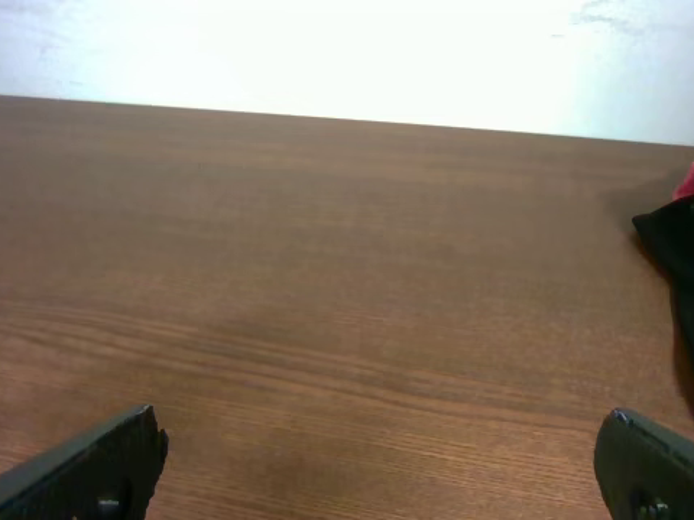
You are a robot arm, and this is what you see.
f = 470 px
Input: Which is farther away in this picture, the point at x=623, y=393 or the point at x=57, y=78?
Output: the point at x=57, y=78
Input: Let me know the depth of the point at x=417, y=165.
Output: 0.513 metres
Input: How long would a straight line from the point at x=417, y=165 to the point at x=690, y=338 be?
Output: 0.307 metres
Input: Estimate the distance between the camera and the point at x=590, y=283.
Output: 0.353 metres
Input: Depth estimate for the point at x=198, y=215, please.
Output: 0.447 metres
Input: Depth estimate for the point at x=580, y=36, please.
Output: 0.495 metres
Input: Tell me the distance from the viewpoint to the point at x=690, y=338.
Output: 0.298 metres
